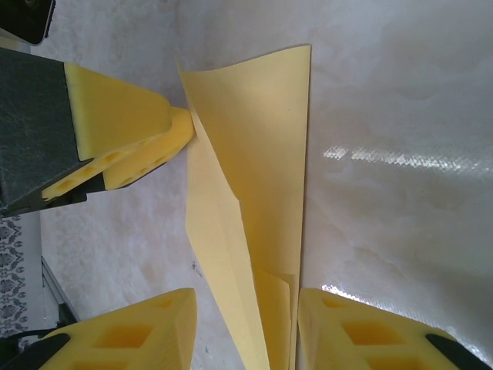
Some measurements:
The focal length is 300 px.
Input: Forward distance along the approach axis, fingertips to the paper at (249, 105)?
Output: Approximately 87 millimeters.
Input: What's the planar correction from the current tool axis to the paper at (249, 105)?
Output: 1 millimeter to the right, 43 millimeters up.
